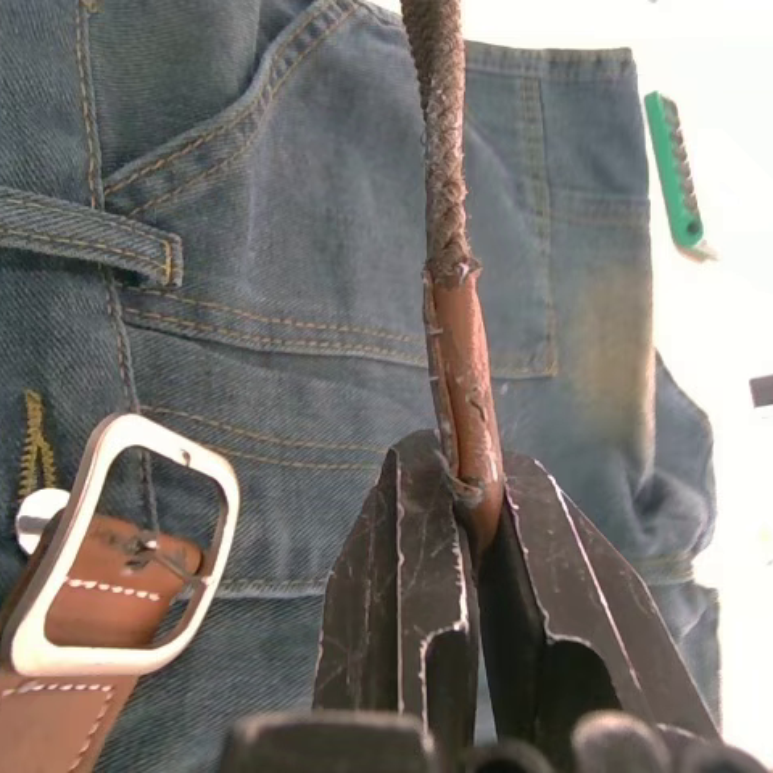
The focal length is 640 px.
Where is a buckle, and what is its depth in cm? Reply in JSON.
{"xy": [33, 656], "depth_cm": 10.0}
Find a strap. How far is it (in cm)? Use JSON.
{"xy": [458, 350], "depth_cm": 7.1}
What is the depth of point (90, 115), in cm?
14.7
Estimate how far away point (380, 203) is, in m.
0.230
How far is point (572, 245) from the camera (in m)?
0.309
